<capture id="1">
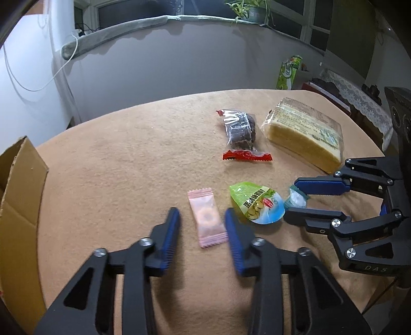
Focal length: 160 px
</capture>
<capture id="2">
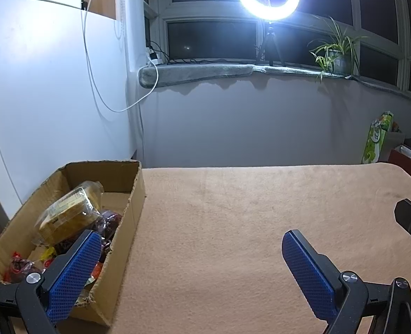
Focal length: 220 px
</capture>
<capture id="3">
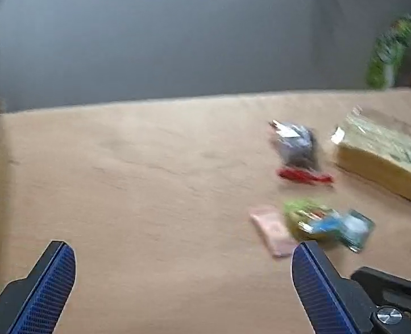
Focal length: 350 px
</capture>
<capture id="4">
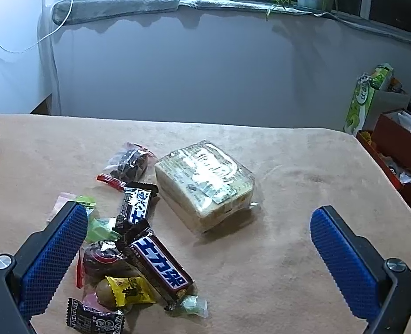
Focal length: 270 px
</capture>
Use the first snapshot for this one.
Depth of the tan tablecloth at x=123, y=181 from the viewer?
5.7 inches
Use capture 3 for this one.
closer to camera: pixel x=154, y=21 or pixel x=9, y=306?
pixel x=9, y=306
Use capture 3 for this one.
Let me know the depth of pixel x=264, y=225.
10.4 inches
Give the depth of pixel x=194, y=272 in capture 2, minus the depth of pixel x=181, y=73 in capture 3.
-23.7 inches
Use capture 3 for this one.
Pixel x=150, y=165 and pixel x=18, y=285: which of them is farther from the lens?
pixel x=150, y=165
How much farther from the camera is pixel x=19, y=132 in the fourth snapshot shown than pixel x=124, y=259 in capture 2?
6.5 inches
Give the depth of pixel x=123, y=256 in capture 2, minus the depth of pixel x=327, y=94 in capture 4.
-25.9 inches
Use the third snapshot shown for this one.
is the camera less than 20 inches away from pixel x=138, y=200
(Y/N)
Y
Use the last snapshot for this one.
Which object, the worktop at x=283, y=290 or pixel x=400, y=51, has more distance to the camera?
pixel x=400, y=51
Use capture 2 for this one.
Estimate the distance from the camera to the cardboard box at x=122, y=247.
8.9 inches
